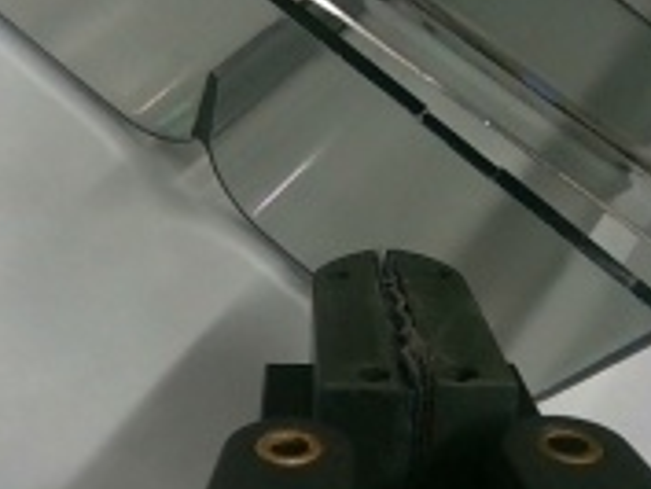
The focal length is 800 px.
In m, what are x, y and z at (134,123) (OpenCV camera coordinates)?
(-0.031, -0.020, 0.131)

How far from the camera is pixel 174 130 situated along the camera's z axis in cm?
13.2

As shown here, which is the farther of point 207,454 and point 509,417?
point 207,454

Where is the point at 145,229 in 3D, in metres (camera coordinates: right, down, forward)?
(-0.028, -0.002, 0.123)

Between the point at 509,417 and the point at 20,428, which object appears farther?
the point at 20,428

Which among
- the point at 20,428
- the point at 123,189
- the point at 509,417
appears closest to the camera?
the point at 509,417

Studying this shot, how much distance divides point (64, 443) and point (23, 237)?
0.032 meters

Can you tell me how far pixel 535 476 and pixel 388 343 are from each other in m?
0.022

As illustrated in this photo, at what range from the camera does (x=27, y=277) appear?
114mm

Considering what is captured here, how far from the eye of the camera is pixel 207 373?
115 mm

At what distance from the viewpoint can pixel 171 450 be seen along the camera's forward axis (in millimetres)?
108

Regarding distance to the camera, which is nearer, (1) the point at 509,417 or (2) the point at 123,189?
(1) the point at 509,417

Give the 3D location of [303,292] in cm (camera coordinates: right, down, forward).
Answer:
(-0.4, 0.8, 12.5)

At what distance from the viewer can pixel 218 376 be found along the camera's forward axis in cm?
11.5

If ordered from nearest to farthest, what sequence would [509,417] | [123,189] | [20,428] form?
1. [509,417]
2. [20,428]
3. [123,189]

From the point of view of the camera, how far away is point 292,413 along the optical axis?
0.082 metres

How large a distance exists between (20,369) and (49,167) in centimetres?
3.3

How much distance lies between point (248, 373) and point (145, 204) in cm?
3.1

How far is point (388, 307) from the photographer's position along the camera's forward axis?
0.299ft

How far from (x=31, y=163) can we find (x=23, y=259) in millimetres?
16

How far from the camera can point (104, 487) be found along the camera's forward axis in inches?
4.08

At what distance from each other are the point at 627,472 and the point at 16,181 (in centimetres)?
9.4

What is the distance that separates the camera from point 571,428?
0.242 ft
